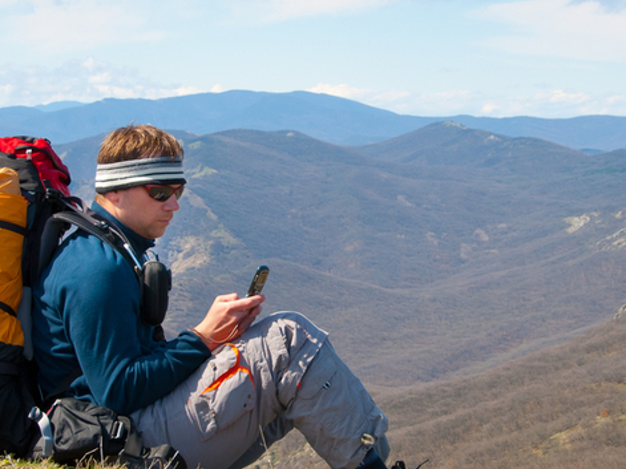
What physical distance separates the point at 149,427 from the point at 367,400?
117cm

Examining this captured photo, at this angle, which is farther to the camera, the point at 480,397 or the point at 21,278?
the point at 480,397

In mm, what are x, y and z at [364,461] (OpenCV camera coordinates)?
(281, 1231, 3310)

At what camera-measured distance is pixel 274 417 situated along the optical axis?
138 inches

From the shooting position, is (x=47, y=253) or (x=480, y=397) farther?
(x=480, y=397)

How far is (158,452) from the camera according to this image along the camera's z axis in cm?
314

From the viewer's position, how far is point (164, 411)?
3.26m

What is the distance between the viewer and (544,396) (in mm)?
24374

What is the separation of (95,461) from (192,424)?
0.52 m

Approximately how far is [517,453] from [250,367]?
16.7 meters

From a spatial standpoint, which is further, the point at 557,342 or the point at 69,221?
the point at 557,342

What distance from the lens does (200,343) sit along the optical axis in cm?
329

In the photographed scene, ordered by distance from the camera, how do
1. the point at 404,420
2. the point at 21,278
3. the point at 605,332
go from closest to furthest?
the point at 21,278 → the point at 404,420 → the point at 605,332

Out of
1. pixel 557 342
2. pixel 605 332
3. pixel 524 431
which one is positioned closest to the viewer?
pixel 524 431

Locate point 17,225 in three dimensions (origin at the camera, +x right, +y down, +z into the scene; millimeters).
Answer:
(-1531, -48, 3215)

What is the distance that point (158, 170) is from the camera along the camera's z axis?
139 inches

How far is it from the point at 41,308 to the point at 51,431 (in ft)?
2.03

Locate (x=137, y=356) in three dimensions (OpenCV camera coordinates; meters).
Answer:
(-0.90, 0.62, 3.15)

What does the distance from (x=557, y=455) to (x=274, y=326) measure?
14.7m

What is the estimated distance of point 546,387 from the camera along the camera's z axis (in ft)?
86.4

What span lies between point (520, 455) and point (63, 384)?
16.9m

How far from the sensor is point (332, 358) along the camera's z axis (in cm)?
331

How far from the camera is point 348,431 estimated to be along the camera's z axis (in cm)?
326
